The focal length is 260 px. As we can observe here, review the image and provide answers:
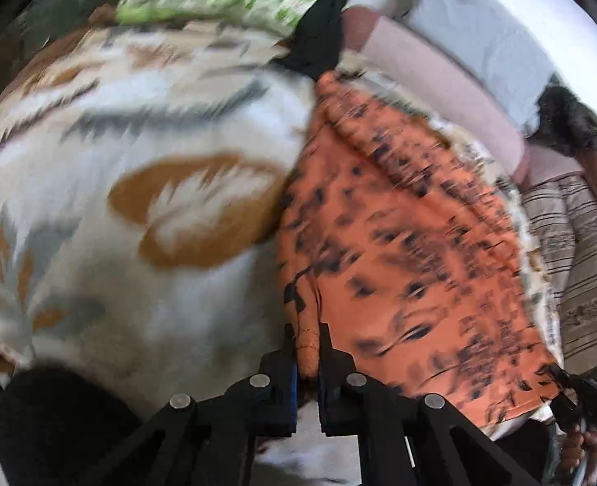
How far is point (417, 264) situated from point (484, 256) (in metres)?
0.177

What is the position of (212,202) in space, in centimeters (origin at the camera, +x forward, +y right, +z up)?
(17.9, -6.3, 3.1)

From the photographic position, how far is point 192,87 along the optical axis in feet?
0.799

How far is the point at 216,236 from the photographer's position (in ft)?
0.545

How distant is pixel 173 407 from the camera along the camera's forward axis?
2.25 inches

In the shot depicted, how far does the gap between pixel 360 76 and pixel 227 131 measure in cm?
40.3

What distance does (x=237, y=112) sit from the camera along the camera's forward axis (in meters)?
0.230

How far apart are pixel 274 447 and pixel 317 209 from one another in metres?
0.178

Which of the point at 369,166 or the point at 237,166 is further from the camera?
the point at 369,166

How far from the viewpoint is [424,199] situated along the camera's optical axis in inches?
10.80

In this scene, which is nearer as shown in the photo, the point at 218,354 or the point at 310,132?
the point at 218,354

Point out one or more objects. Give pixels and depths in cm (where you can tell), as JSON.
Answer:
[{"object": "striped beige cushion", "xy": [586, 271]}, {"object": "leaf-patterned blanket", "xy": [138, 155], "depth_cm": 17.4}, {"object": "orange floral garment", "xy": [408, 246], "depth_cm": 22.7}]

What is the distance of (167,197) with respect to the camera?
16.6 cm

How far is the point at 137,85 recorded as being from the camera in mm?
221

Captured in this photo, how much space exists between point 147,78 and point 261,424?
0.370 meters

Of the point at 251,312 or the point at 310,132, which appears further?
the point at 310,132

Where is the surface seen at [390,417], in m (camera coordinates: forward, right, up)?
(0.056, 0.026, -0.049)

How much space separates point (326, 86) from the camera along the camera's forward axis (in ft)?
1.091
